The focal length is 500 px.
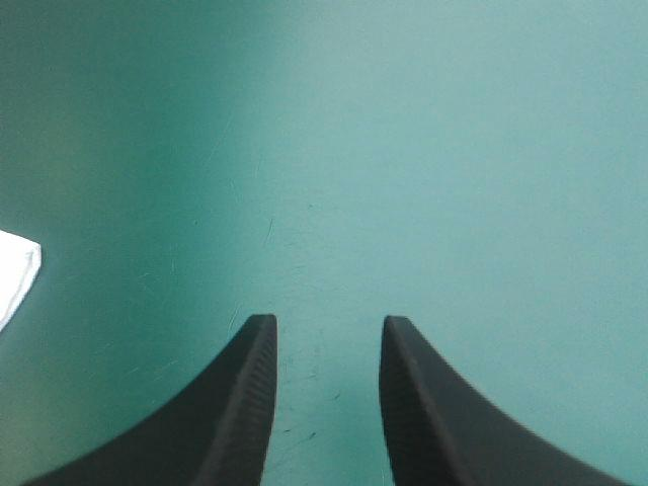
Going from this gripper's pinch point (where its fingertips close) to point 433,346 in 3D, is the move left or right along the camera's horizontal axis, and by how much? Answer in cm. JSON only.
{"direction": "right", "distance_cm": 8.5}

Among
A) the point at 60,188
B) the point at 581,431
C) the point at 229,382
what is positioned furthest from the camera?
the point at 60,188

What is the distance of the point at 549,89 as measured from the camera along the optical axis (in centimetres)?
46.0

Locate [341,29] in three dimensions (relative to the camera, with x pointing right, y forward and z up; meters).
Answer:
(0.019, 0.493, 0.186)

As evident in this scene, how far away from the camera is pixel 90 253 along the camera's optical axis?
1.409 feet

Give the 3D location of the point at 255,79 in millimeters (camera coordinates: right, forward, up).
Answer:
(-64, 479, 134)

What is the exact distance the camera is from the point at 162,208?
1.446 ft

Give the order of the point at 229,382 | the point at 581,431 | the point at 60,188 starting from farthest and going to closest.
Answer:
the point at 60,188 → the point at 581,431 → the point at 229,382

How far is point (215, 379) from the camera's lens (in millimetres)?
88

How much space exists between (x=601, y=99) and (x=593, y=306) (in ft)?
0.620

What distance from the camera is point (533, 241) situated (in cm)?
41.5

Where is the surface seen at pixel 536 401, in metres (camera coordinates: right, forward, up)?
(0.159, 0.375, -0.135)

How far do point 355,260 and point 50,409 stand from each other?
26.3 centimetres

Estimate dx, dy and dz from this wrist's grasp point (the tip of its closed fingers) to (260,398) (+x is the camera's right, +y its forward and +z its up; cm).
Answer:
(-1.4, -2.3, -0.3)

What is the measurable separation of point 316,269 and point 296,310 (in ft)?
0.122

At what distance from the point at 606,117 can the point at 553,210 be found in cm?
10.3

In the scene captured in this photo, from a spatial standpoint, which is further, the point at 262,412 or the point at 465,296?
the point at 465,296

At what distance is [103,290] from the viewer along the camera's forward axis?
0.418m

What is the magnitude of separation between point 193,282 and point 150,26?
27.0 cm

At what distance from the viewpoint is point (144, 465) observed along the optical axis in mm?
62

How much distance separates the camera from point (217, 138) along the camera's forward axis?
461 millimetres

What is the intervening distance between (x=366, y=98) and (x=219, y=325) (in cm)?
24.2

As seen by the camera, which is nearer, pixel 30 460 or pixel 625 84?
pixel 30 460

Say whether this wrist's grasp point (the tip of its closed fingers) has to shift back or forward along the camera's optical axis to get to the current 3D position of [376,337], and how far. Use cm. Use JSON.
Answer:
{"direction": "forward", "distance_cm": 27.4}

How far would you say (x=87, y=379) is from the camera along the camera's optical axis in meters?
0.395

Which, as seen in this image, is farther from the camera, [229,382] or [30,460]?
[30,460]

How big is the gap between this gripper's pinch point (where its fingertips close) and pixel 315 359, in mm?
282
